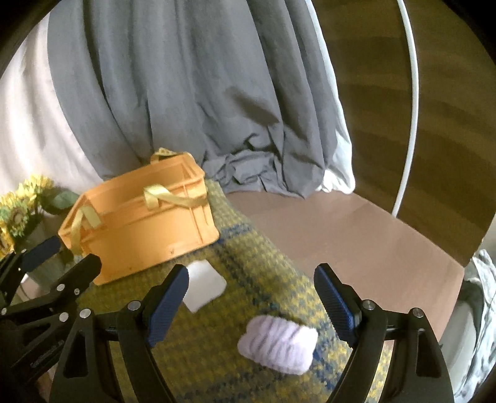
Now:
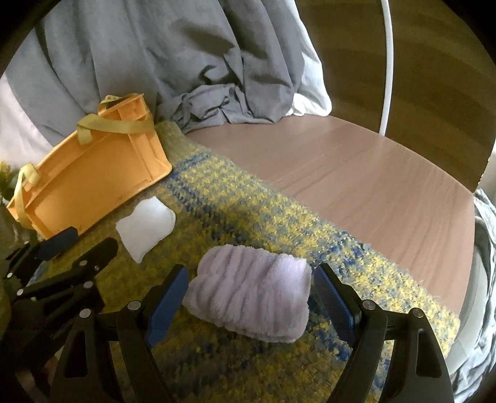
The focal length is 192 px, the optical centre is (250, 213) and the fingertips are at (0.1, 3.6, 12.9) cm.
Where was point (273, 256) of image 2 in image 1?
[297, 326]
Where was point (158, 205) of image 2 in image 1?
[211, 270]
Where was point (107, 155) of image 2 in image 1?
[167, 217]
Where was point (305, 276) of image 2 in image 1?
[314, 338]
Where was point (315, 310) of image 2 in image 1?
[316, 357]
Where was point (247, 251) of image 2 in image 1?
[282, 322]
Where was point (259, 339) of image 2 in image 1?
[279, 371]
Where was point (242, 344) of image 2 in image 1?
[268, 373]
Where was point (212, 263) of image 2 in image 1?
[259, 327]
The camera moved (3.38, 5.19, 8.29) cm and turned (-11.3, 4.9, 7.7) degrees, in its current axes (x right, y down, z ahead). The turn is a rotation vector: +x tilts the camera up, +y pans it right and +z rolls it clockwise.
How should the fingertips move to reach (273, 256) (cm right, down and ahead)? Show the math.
Same point in image 1: (297, 326)
Lens distortion: too large to triangulate
Depth by eye ≈ 12.3 cm
Right of the camera = (x − centre x) × depth ÷ focal length = (273 − 250) × 12.3 ÷ 192 = 1.5 cm
Down from the camera = (y − centre y) × depth ÷ focal length = (256 − 213) × 12.3 ÷ 192 = 2.8 cm
Offset = (right, down, depth) − fingertips = (1.5, 2.8, 12.3) − (0.1, 3.6, 12.9) = (1.4, -0.8, -0.6) cm
Between the fingers? yes
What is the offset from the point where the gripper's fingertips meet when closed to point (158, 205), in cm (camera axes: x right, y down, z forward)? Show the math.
Same point in image 1: (211, 270)
Lens distortion: too large to triangulate
Depth by eye ≈ 21.2 cm
Right of the camera ≈ -11.1 cm
Down from the camera ≈ -0.9 cm
Offset = (right, down, depth) − fingertips = (-11.1, -0.9, 21.2) − (0.1, 3.6, 12.9) = (-11.2, -4.5, 8.3) cm
Between the fingers? no
